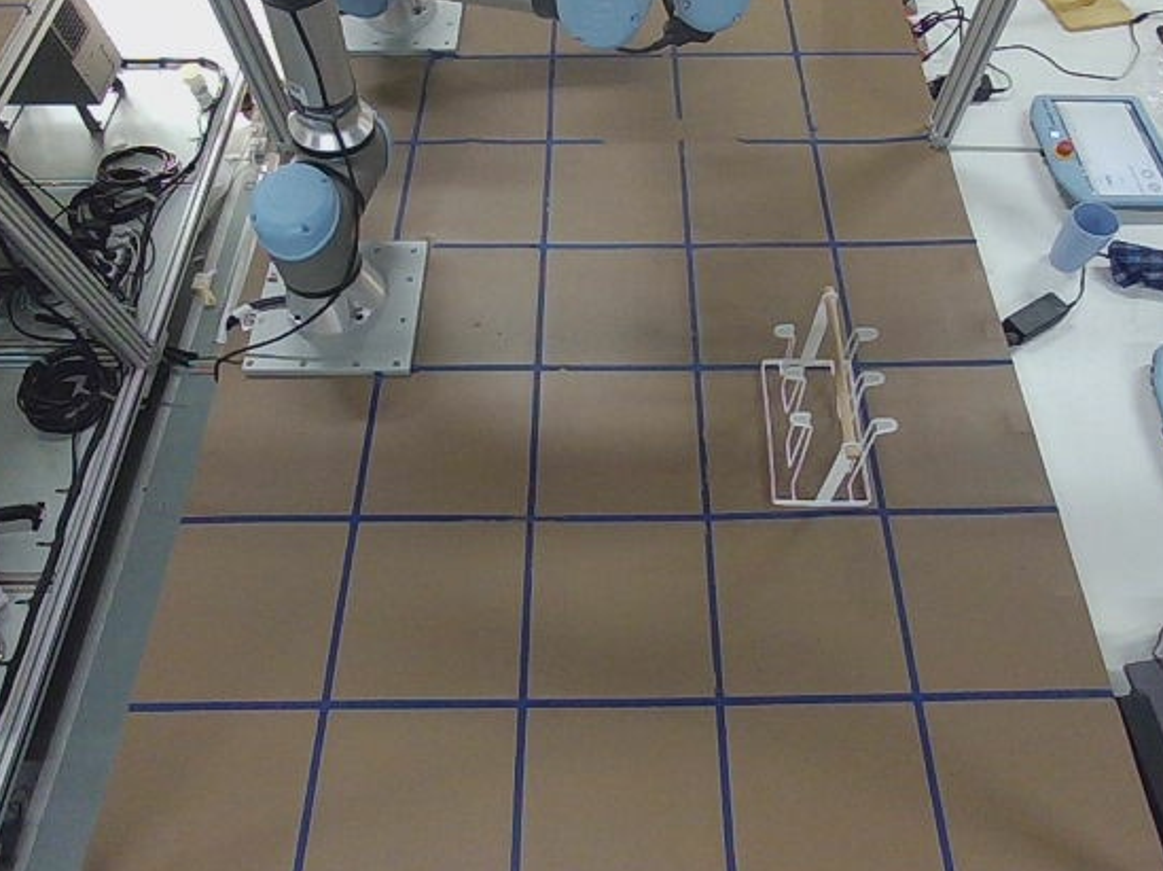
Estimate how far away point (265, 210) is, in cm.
102.3
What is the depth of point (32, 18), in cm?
157.6
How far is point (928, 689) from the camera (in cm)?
94.7
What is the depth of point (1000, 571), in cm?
101.8
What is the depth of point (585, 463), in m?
1.099
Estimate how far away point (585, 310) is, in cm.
123.4
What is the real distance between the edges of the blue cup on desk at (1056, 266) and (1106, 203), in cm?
12.4
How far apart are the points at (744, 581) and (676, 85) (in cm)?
97.0
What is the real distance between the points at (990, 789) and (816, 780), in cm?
19.6
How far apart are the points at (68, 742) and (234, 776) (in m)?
1.108
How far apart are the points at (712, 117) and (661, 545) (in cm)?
83.5
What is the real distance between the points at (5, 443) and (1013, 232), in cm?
224.6
